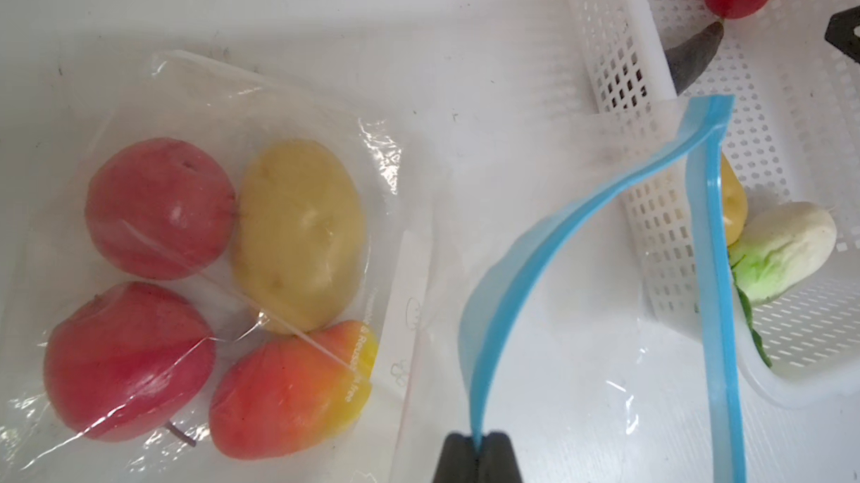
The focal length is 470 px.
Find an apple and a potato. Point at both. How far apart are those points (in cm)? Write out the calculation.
Apple: at (129, 355), depth ≈ 18.7 cm
Potato: at (303, 223), depth ≈ 22.7 cm
Offset across the image ≈ 7.2 cm
Depth offset = 22.7 − 18.7 = 4.0 cm
Straight-line distance = √(offset across the image² + depth offset²) = √(7.2² + 4.0²) = 8.2 cm
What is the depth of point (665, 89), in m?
0.26
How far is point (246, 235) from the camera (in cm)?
22.2
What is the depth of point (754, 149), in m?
0.41
